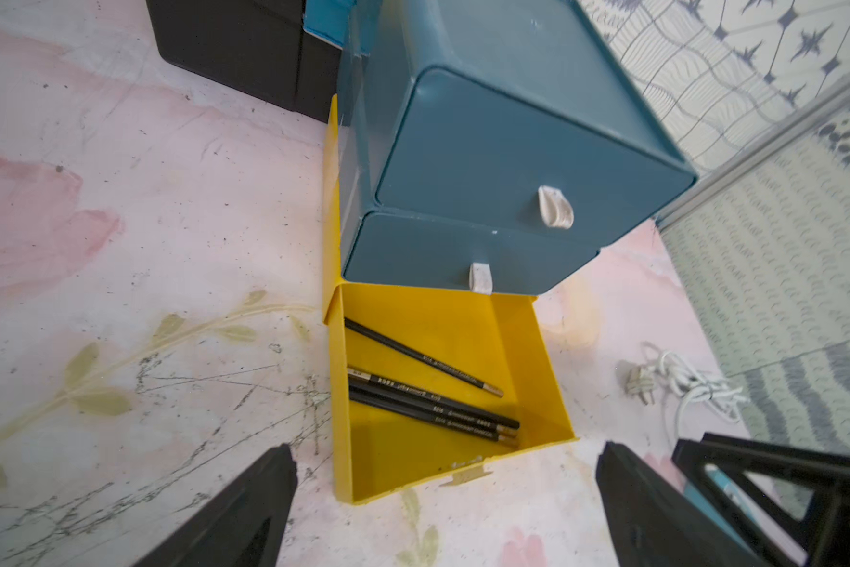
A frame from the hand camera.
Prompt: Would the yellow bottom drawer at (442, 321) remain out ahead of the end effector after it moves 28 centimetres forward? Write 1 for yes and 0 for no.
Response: 0

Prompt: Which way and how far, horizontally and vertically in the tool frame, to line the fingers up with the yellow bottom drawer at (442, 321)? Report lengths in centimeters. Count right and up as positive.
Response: [-0.4, -9.6]

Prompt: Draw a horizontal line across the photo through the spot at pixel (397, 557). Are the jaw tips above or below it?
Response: above

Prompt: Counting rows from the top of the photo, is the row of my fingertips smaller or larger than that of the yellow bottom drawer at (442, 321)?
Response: larger

